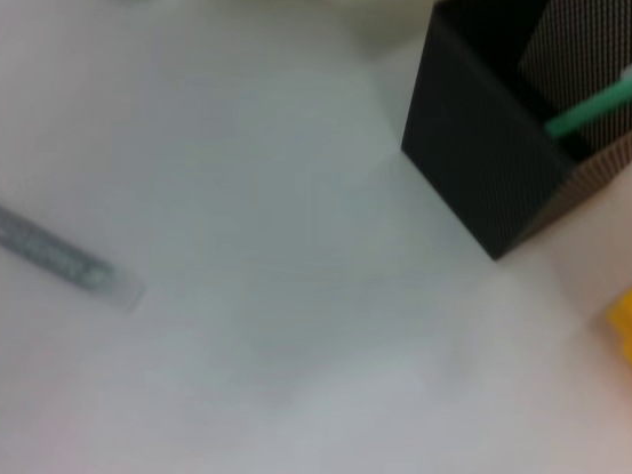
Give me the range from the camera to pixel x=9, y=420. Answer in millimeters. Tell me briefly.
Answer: Seen from the camera, pixel x=9, y=420 lies at a depth of 291 mm.
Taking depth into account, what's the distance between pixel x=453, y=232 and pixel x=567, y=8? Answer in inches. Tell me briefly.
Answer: distance from pixel x=453, y=232 to pixel x=567, y=8 is roughly 4.1 in
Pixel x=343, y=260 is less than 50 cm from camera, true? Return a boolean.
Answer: true
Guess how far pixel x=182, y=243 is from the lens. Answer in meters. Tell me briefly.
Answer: The depth of pixel x=182, y=243 is 0.313 m.
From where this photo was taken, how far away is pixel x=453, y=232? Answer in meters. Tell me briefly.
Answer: The distance between the lens and pixel x=453, y=232 is 0.312 m.
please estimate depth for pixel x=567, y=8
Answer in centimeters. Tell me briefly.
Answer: In this image, the depth of pixel x=567, y=8 is roughly 27.0 cm.
